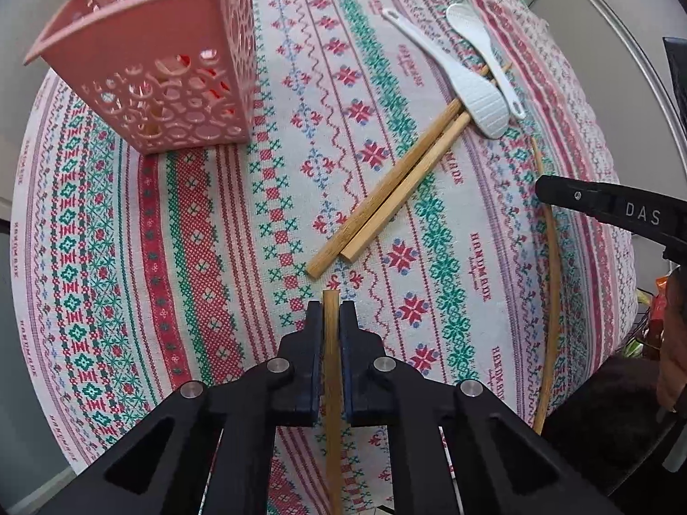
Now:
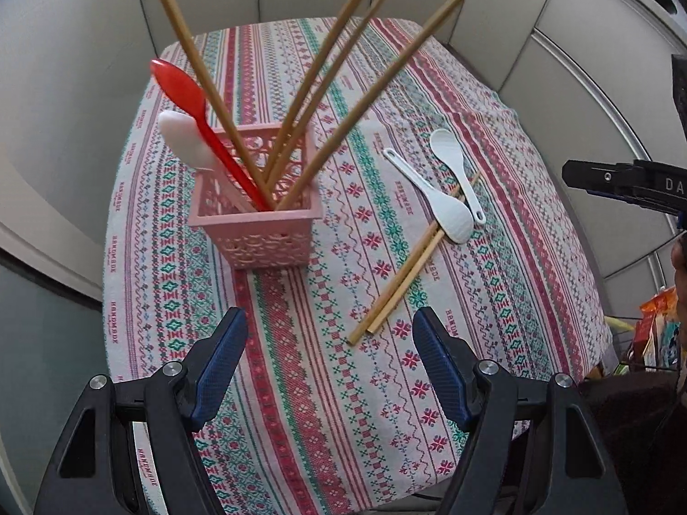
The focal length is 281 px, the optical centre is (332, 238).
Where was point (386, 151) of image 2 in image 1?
[387, 11]
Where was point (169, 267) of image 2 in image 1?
[70, 164]
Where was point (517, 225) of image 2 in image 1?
[559, 137]
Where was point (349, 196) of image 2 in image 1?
[327, 53]
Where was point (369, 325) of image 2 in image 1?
[345, 244]
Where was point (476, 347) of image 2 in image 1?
[509, 296]
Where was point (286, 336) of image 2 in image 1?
[205, 257]
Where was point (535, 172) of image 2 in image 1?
[574, 87]
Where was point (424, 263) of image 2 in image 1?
[441, 155]
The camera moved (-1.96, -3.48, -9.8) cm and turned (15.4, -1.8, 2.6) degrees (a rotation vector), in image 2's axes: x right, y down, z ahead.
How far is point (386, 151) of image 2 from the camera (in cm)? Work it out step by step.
Same point in image 1: (387, 11)
Lens distortion: too large to triangulate
Estimated depth ≈ 31.0 cm
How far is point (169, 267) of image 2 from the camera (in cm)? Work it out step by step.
Same point in image 1: (70, 164)
Lens distortion: too large to triangulate
Estimated depth ≈ 23.3 cm
